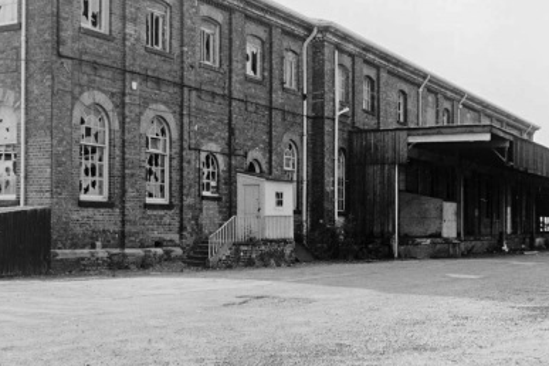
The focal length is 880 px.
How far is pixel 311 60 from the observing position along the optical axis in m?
31.6

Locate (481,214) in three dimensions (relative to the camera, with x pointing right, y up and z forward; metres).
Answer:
(9.85, -1.51, 42.09)

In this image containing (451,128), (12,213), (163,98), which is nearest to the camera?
(12,213)

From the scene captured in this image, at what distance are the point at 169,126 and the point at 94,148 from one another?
3.00 meters

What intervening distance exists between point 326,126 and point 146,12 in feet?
34.5

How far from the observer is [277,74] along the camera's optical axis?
29.2m

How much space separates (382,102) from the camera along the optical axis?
3633 cm

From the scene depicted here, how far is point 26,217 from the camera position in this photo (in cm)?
1849

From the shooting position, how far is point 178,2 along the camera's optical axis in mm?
23796

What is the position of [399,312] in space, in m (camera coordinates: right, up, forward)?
(1.82, -1.89, 12.94)

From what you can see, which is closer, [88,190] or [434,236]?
[88,190]

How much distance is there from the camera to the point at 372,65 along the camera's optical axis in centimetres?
3566

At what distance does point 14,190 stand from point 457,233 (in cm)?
2075

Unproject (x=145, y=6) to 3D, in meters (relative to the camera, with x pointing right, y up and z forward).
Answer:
(-3.36, 4.60, 22.54)

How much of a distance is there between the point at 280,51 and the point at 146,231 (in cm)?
981

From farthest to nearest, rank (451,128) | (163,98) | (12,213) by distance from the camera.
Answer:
1. (451,128)
2. (163,98)
3. (12,213)

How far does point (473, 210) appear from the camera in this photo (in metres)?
40.8

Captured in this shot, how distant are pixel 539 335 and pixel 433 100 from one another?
32.7 metres

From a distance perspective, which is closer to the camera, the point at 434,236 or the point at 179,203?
the point at 179,203

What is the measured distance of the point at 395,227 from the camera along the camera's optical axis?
31737mm

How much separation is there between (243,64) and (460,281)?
10.9 m

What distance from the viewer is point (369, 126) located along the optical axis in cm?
3523

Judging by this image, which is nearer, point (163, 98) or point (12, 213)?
point (12, 213)
